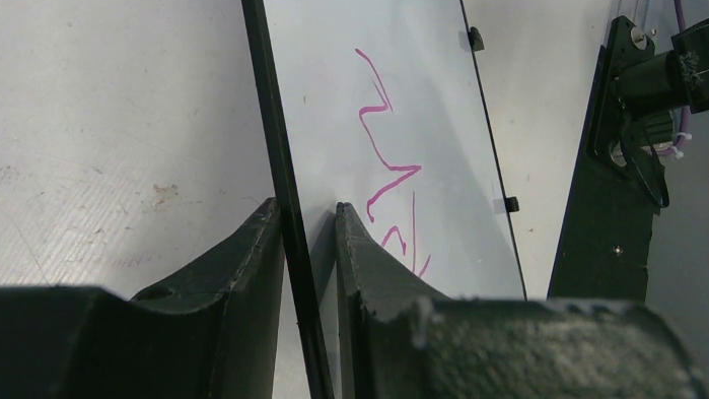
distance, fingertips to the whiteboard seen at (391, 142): 71mm.
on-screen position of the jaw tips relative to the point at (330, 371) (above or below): Above.
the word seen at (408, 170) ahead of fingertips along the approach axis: 53mm.
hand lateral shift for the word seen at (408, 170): 46mm right.
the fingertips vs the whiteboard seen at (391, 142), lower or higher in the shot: Lower.
